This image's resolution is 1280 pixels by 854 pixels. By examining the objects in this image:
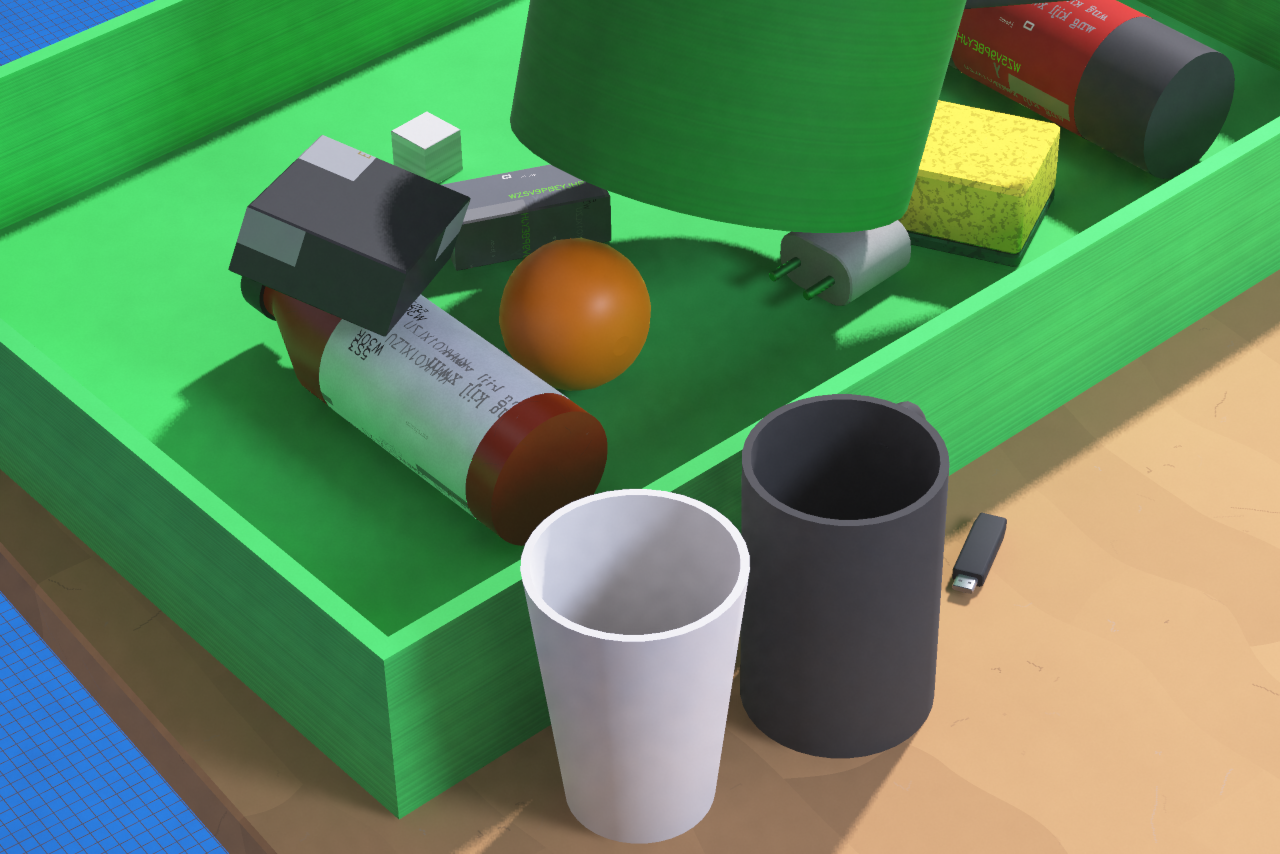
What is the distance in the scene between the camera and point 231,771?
3.387ft

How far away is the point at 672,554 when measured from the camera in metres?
0.994

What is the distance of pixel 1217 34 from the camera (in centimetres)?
138.9

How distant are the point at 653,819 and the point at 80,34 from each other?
0.478m

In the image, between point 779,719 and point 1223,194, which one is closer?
point 779,719

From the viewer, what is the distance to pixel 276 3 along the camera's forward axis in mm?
1332

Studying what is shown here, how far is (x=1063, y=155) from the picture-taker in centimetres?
131.8

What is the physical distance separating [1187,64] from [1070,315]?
17.0 centimetres

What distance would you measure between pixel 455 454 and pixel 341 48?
1.114ft

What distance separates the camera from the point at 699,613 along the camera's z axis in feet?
3.279

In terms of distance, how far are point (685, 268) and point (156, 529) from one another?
0.952 feet

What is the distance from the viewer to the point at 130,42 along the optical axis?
1286 millimetres

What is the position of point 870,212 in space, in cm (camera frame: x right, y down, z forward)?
(9.0, -8.3, 114.8)

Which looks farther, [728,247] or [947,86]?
[947,86]

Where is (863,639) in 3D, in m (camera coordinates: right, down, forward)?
(0.075, 0.072, 0.998)

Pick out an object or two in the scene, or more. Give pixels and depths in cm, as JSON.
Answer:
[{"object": "cup", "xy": [637, 688], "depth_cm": 94.5}, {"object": "charger", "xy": [843, 261], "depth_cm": 121.6}]

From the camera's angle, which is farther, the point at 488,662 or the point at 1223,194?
the point at 1223,194

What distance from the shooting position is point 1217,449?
1.161m
